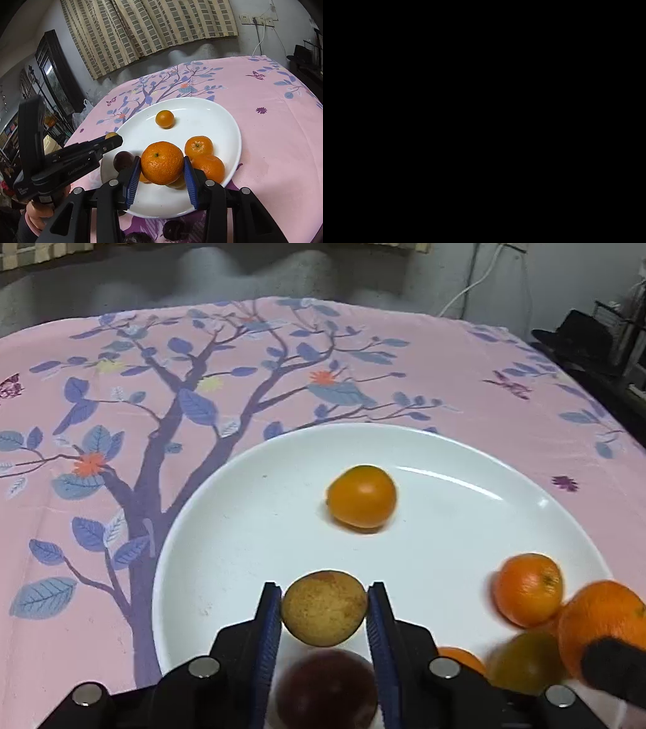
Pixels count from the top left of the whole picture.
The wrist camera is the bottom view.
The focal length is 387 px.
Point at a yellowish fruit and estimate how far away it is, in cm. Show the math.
Pixel: (324, 606)
Edge pixels: (324, 570), (324, 647)
Size in pixels = 647 - 570 = 77 px
Real size ≈ 2.7 cm
Distance = focal length * real size / size in pixels = 387 * 2.7 / 77 = 13.6 cm
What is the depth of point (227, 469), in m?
0.22
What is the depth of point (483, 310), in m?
1.04
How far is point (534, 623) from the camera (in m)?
0.18
